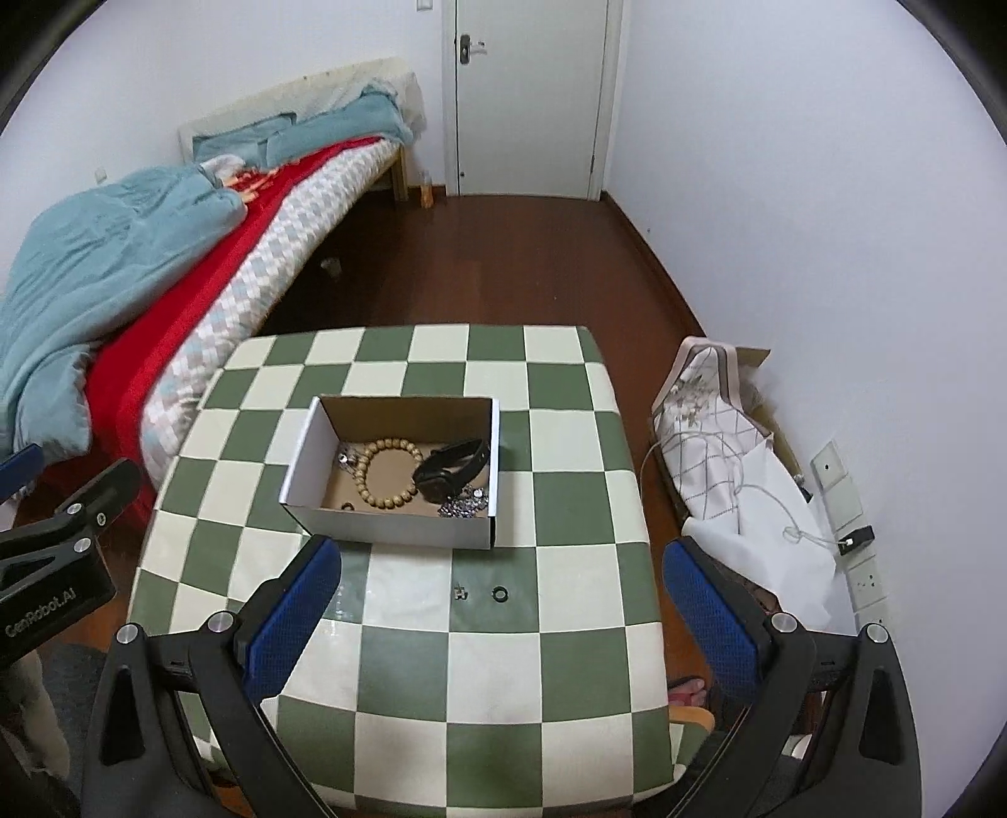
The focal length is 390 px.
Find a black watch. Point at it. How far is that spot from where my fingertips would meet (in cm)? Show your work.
Where the fingertips would meet: pixel (504, 535), depth ≈ 12.9 cm
Black watch: pixel (438, 484), depth ≈ 34.7 cm
Ahead = object depth - fingertip depth = 34.7 - 12.9 = 21.8 cm
Right of the fingertips ≈ -5.7 cm
Down from the fingertips ≈ 1.4 cm
Straight-line distance = sqrt(ahead^2 + right^2 + down^2) = sqrt(21.8^2 + (-5.7)^2 + 1.4^2) = 22.6 cm
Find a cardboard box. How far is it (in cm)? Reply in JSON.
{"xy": [316, 487], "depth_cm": 34.8}
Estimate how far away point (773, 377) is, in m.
0.804
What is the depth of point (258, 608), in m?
0.067
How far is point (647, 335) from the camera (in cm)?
126.1
